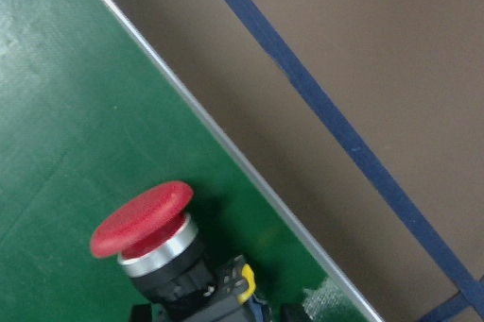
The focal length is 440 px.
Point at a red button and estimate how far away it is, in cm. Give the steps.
Pixel: (150, 218)
Endpoints: (95, 256), (192, 191)
Size in pixels = sqrt((192 - 95)^2 + (256 - 191)^2) = 117 px
Real size ≈ 3.9 cm
Depth = focal length * real size / size in pixels = 440 * 3.9 / 117 = 14.7 cm
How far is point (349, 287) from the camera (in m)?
0.16
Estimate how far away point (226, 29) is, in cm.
21.7
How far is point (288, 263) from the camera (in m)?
0.16
